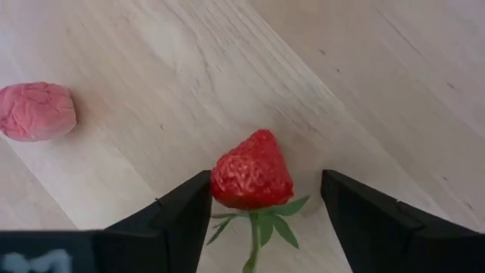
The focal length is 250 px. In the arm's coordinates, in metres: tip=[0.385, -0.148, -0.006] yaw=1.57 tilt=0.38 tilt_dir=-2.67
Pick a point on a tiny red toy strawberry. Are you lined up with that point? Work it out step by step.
Tiny red toy strawberry: pixel (251, 183)
Spot straight below the gripper: (267, 179)
Offset right in the image ≈ -0.003 m
Offset up in the image ≈ 0.004 m
Image right, in the arm's axes = (cos(yaw), sin(yaw)) = (cos(1.57), sin(1.57)) = (0.001, 1.000)
Image up, in the arm's axes = (-sin(yaw), cos(yaw)) = (-1.000, 0.001)
Move = offset right · image right + offset up · image up = -0.003 · (0.001, 1.000) + 0.004 · (-1.000, 0.001) = (-0.004, -0.003) m
Goal = tip + move = (0.385, -0.148) + (-0.004, -0.003) = (0.381, -0.151) m
Length of the move = √((-0.004)² + (-0.003)²) = 0.005 m
Lined up (within 0.02 m)? 0.005 < 0.02, so yes
